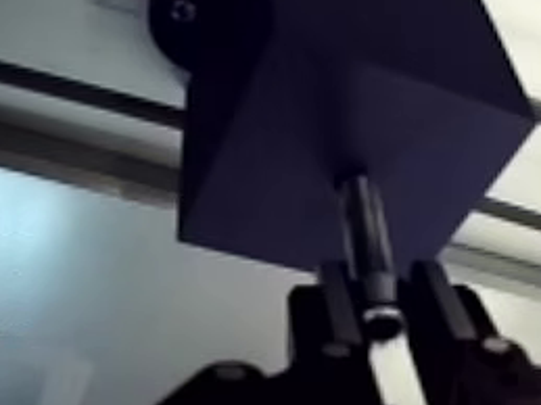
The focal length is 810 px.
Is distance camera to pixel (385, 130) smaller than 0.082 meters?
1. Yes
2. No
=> 2. No
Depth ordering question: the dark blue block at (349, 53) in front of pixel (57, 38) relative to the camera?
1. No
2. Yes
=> 2. Yes
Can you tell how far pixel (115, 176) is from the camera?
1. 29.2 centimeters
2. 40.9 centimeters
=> 1. 29.2 centimeters
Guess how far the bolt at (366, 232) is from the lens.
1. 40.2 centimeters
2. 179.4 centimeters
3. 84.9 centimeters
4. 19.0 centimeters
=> 4. 19.0 centimeters
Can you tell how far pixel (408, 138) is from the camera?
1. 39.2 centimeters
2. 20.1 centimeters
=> 2. 20.1 centimeters
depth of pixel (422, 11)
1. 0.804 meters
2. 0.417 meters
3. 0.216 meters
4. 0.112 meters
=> 3. 0.216 meters
